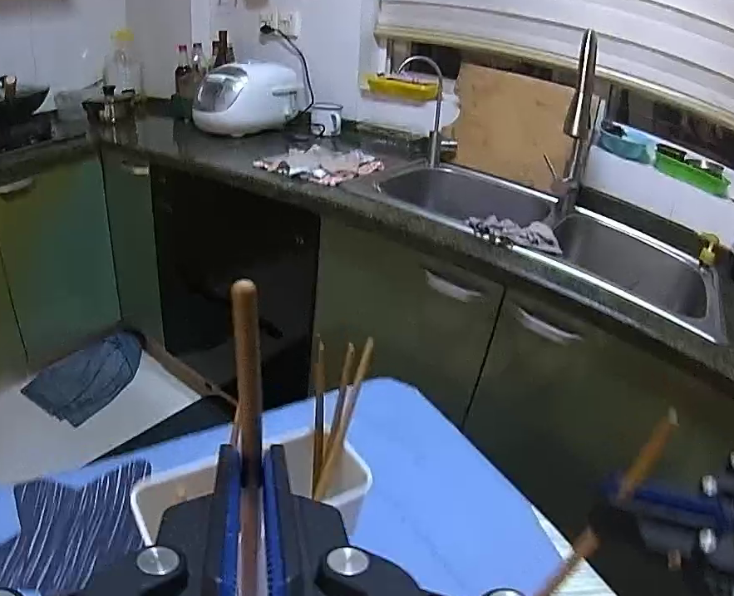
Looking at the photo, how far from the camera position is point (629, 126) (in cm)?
121.7

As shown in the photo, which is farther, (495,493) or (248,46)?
(248,46)

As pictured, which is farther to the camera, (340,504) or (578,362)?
(578,362)

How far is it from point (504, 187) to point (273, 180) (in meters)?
0.560

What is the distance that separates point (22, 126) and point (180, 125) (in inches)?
21.65

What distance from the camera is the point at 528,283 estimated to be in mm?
818

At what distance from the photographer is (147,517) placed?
0.263 metres

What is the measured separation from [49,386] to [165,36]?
1421mm

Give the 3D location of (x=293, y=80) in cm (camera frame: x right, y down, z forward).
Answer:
(-19.9, -67.9, 148.2)

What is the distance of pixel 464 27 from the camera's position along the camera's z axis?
132.6 cm

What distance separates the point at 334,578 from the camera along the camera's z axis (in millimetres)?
72

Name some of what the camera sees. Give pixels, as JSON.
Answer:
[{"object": "upright brown chopstick", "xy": [248, 374]}]

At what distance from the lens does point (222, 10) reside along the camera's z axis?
164.8cm

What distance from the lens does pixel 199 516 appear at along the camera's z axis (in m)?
0.088

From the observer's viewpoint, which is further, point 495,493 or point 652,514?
point 495,493

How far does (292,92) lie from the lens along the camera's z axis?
4.841 feet

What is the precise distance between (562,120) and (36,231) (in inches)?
60.76

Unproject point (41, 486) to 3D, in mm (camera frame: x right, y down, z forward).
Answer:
(-321, 191, 414)
